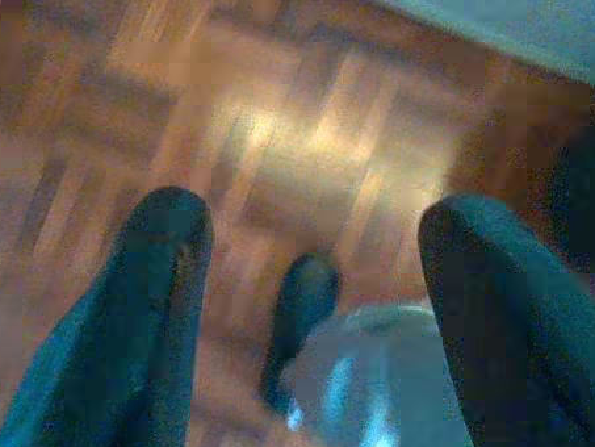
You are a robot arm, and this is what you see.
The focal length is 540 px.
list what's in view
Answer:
Two dark gripper fingers, a shiny translucent or silvery object, a dark rounded object, patterned wood floor, pale edge at top right
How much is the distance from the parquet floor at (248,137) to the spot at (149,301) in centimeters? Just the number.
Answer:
58.3
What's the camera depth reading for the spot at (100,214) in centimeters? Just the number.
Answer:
63.4
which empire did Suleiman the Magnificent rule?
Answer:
The Ottoman Empire
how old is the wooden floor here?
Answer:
Can't tell the floor's age from a photo.
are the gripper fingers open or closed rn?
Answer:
They're open, with a clear gap between the tips.
